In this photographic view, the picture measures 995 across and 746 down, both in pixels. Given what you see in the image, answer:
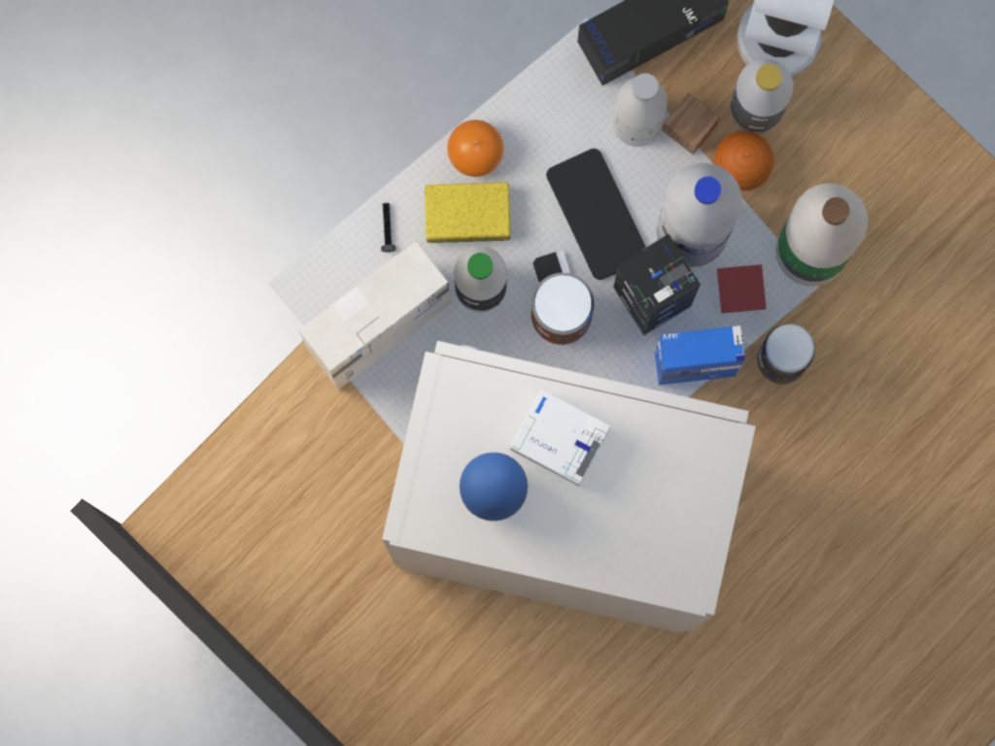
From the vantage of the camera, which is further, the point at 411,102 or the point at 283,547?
the point at 411,102

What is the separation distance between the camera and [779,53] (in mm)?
4199

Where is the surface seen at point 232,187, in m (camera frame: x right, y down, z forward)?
(-0.387, -0.271, 5.070)

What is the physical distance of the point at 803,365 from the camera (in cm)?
408.9

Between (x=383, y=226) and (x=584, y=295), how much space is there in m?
0.280

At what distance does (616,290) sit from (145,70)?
115.3 cm

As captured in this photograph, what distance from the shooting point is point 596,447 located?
369.4 centimetres

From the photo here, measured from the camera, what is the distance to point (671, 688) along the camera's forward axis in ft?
13.676

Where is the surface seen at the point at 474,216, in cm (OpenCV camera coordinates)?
(-2.8, -19.0, 419.6)

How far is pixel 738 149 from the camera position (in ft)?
13.698

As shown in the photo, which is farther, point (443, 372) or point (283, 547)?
point (283, 547)

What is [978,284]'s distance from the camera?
422.4cm

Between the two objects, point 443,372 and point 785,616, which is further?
point 785,616

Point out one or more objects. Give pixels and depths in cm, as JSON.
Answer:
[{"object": "box", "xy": [560, 437], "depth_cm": 369.5}]

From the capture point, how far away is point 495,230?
4.194 m

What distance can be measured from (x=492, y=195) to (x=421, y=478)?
0.586 meters

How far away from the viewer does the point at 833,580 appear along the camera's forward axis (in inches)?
164.69

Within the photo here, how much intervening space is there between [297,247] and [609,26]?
1024mm
